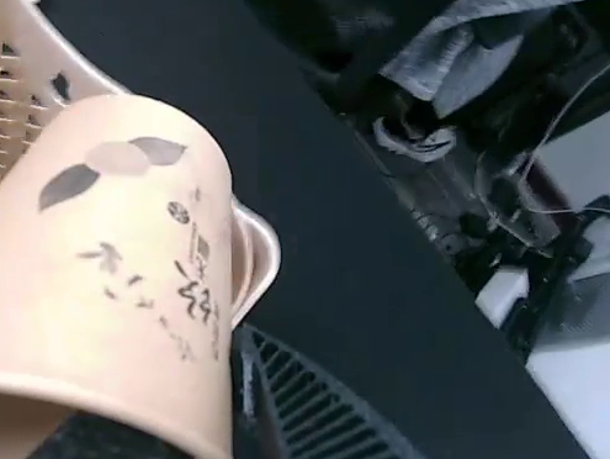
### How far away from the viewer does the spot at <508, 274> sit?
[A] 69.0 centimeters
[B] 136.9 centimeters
B

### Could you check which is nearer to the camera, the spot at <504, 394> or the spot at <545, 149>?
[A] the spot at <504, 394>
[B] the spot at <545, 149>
A

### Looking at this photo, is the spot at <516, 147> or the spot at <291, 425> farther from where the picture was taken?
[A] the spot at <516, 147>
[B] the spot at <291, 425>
A

